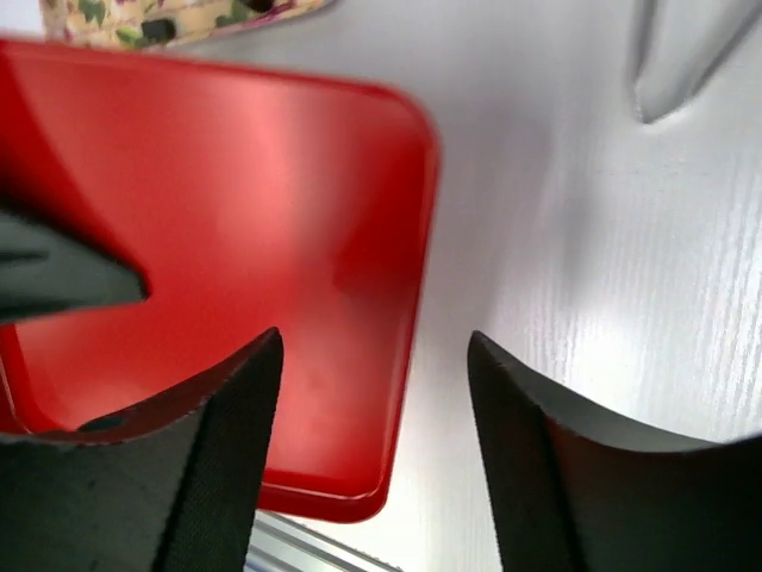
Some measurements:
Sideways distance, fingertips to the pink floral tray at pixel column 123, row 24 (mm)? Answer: left by 198mm
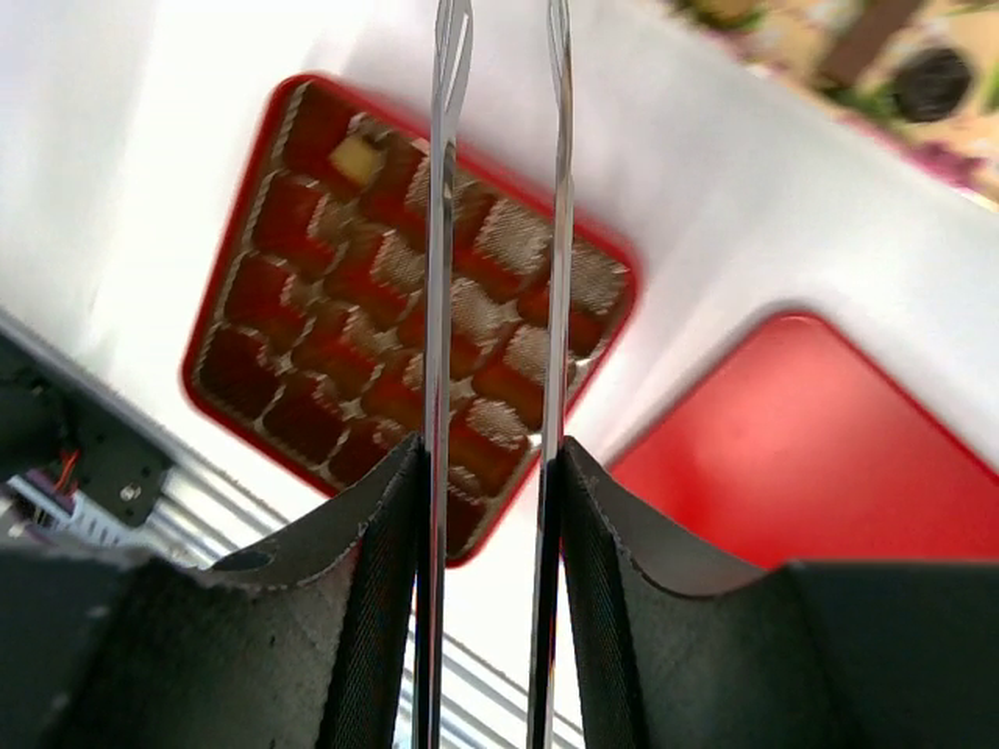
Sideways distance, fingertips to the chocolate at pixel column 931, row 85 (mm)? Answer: right by 167mm
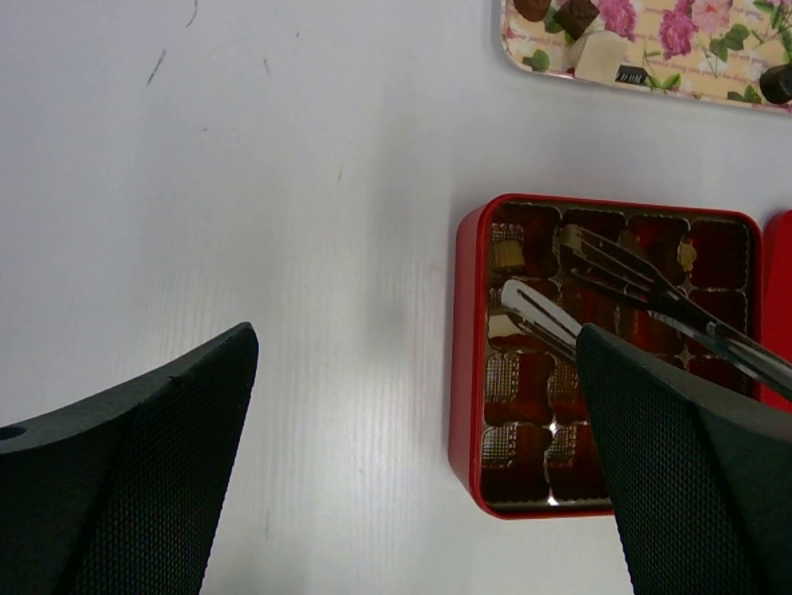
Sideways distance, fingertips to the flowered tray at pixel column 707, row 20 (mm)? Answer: right by 211mm
